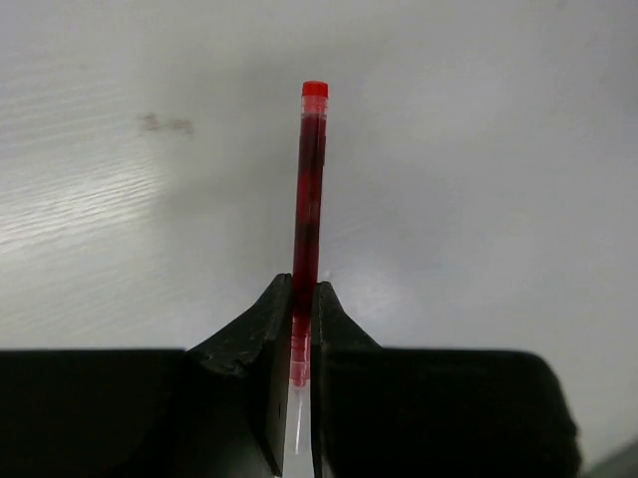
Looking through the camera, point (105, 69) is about 0.186 m away.
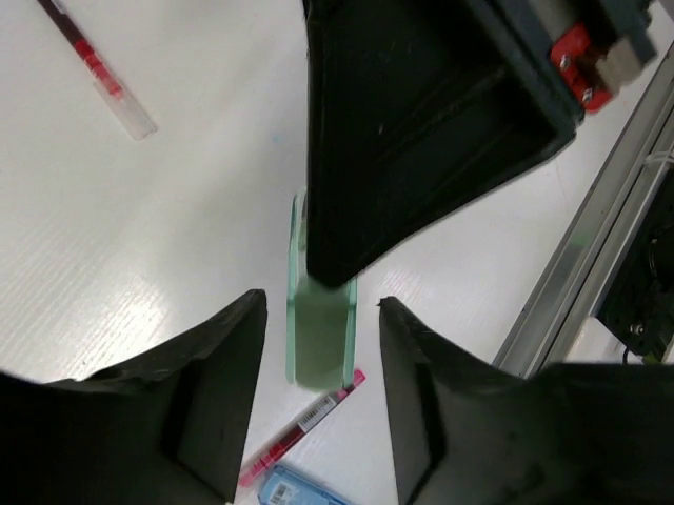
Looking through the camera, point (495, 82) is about 0.093 m away.
